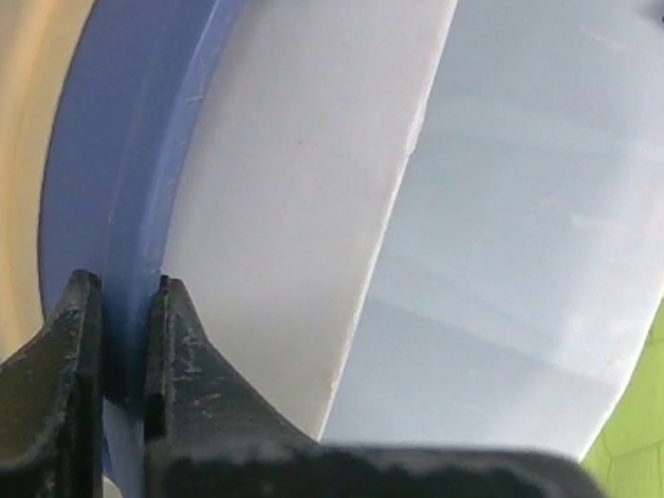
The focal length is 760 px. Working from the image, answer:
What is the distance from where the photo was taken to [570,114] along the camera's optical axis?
29.2 cm

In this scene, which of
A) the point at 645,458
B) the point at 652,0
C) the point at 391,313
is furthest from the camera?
the point at 645,458

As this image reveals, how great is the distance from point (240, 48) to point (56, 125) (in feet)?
0.12

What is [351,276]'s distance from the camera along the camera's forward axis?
0.14 m

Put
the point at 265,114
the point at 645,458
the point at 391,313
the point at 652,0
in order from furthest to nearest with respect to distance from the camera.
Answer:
the point at 645,458 > the point at 391,313 > the point at 652,0 > the point at 265,114

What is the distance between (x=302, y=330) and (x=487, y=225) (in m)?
0.18

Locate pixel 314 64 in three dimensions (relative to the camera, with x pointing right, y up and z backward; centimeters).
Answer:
(-0.3, 3.4, -13.9)

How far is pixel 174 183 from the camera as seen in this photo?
0.394 feet

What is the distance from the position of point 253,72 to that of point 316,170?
2.2 cm

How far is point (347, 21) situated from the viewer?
0.14 meters

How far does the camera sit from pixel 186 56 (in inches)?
4.58

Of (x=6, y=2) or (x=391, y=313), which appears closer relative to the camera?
(x=6, y=2)

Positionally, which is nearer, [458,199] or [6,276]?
[6,276]

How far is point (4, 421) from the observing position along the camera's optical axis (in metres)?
0.07

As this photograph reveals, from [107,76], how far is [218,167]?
0.088 feet

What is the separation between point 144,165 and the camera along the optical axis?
4.67 inches

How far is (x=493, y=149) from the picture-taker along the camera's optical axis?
30.0 cm

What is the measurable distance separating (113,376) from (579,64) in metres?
0.23

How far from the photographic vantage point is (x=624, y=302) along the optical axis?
302 millimetres

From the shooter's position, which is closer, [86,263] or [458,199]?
[86,263]

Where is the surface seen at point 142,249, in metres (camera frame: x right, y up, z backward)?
(-0.031, 0.000, -0.120)

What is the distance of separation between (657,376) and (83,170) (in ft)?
2.31

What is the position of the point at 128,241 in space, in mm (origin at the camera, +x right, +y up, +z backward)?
(-33, 1, -121)
